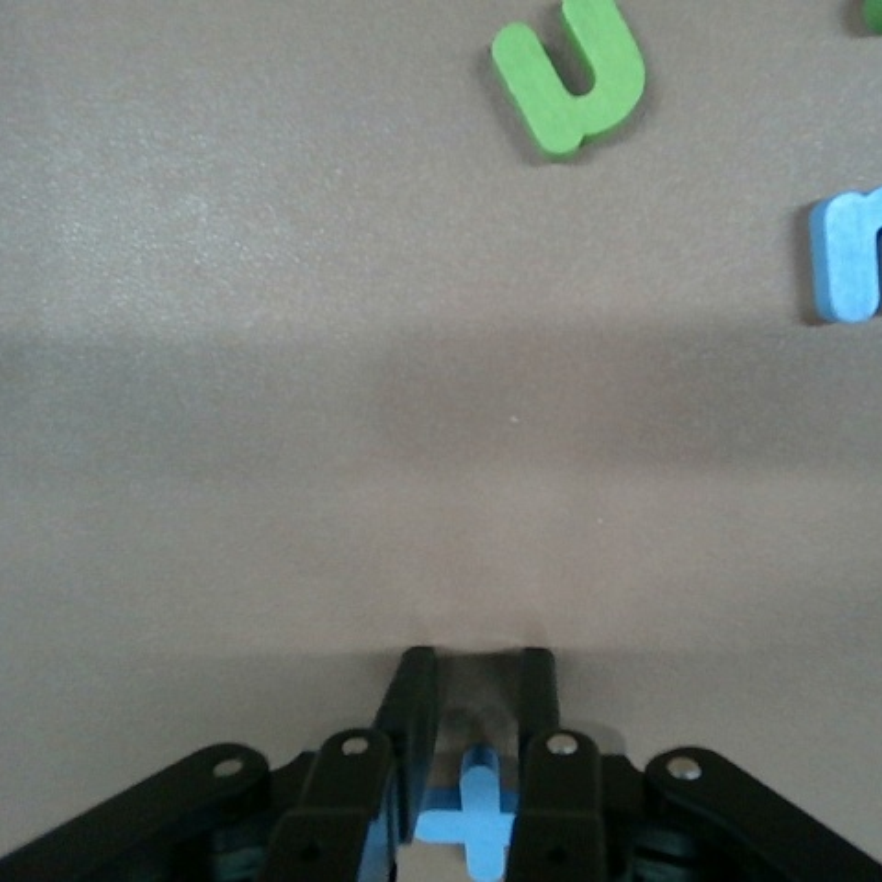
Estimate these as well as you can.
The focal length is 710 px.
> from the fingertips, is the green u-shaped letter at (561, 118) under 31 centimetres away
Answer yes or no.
yes
